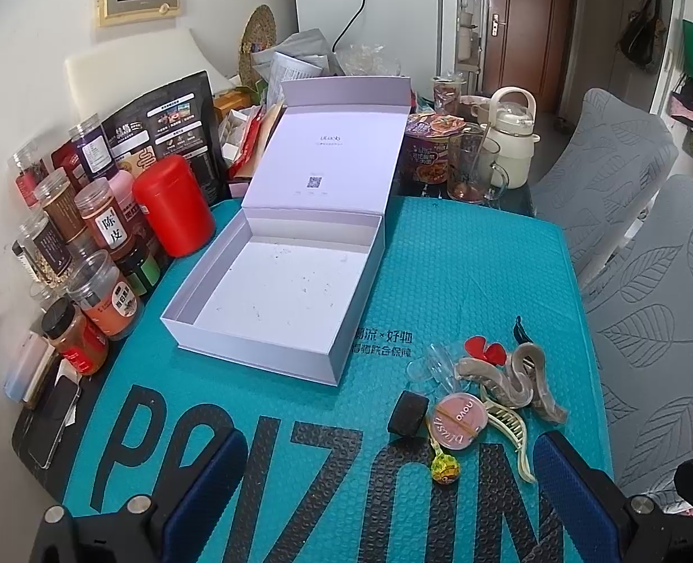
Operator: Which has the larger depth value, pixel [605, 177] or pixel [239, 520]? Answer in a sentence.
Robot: Pixel [605, 177] is further.
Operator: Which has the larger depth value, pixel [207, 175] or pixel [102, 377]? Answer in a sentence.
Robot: Pixel [207, 175] is further.
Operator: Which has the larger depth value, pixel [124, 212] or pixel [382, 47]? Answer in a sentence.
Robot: Pixel [382, 47] is further.
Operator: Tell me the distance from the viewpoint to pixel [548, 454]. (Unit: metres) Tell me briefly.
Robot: 0.085 m from the camera.
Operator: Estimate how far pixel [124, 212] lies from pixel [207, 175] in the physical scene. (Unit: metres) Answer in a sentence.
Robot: That's roughly 0.167 m.
